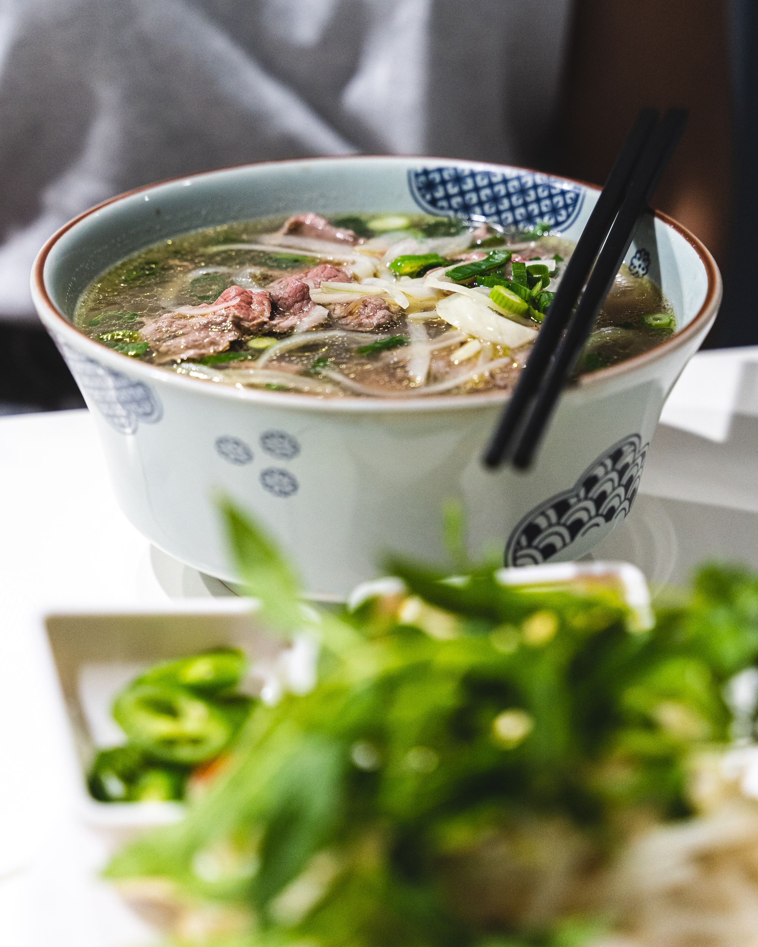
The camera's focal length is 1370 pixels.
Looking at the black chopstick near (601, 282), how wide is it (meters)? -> 0.007 meters
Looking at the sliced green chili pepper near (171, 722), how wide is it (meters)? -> 0.019 meters
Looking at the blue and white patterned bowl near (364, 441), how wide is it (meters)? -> 0.173 meters
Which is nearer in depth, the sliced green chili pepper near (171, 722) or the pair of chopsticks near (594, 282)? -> the sliced green chili pepper
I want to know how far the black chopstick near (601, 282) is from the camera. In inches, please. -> 16.3 inches
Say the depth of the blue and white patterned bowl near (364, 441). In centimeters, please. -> 37.3 centimeters
